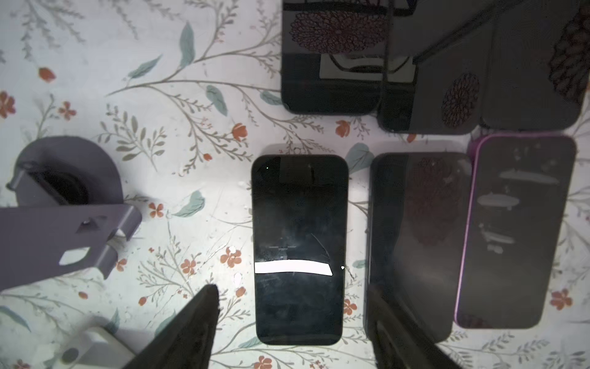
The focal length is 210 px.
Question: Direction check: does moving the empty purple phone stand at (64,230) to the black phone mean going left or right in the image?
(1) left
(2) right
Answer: 2

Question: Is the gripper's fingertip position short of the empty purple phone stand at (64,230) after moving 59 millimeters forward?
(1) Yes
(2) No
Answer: 2

